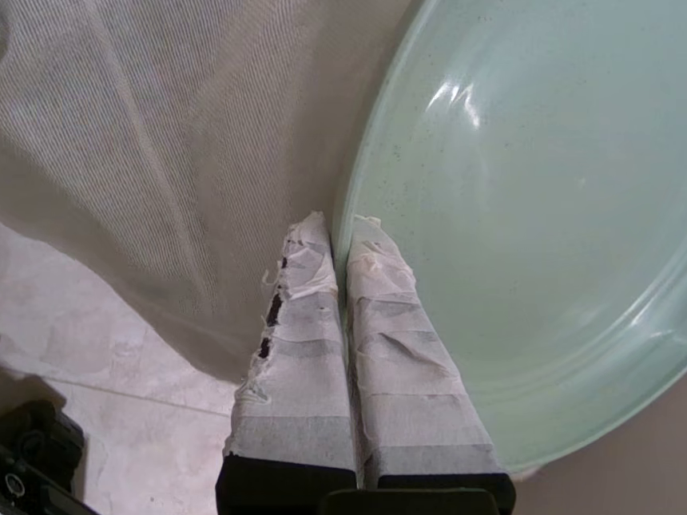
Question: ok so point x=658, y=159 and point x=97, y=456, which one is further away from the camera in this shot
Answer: point x=97, y=456

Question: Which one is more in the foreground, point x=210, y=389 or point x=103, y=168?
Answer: point x=103, y=168

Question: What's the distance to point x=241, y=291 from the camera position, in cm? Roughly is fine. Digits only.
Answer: 16

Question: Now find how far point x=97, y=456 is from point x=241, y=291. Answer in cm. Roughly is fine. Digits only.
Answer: 65

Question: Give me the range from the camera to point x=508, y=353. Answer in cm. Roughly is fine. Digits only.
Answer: 22

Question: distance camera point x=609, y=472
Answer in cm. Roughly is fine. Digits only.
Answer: 24

